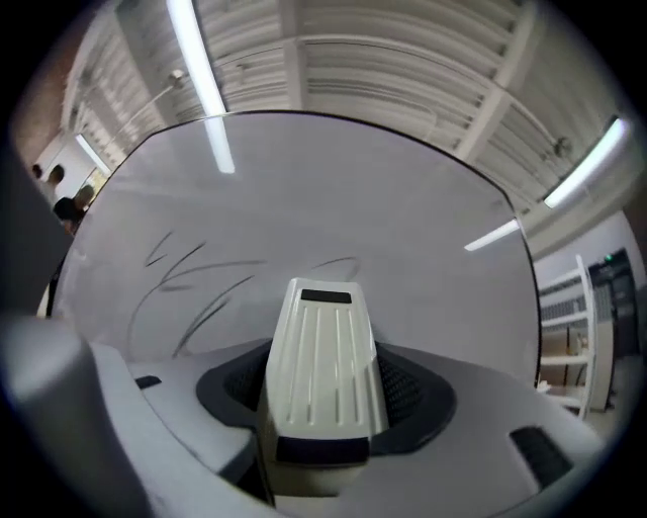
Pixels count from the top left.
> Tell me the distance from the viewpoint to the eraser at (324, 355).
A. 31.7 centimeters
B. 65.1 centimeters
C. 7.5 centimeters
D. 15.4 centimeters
C. 7.5 centimeters
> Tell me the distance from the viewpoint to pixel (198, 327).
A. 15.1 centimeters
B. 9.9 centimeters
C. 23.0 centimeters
B. 9.9 centimeters
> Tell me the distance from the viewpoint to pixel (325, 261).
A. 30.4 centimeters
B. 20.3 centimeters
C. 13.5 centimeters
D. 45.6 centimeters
C. 13.5 centimeters
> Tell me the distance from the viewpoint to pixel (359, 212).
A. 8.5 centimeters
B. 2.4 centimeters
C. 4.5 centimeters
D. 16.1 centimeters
D. 16.1 centimeters
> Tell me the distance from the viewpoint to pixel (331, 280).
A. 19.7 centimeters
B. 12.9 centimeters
B. 12.9 centimeters
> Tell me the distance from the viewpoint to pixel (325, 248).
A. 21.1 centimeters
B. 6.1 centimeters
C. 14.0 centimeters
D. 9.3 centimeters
C. 14.0 centimeters
